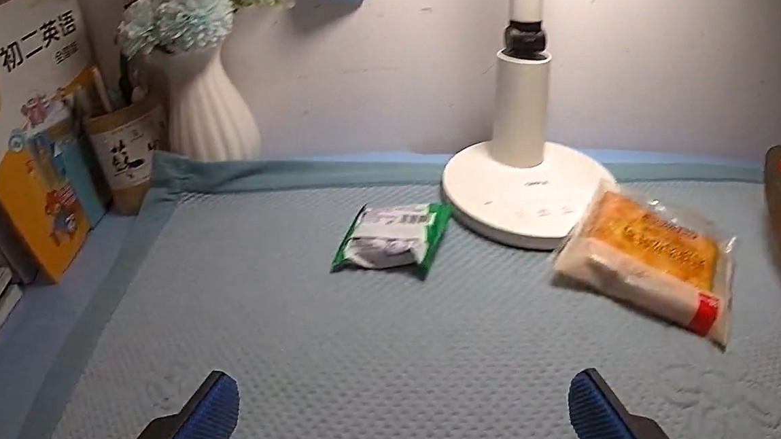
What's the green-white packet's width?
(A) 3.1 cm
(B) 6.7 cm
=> (B) 6.7 cm
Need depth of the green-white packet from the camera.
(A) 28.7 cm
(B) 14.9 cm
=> (A) 28.7 cm
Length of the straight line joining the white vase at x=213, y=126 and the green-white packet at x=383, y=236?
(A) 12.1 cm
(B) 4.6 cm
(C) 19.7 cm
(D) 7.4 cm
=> (C) 19.7 cm
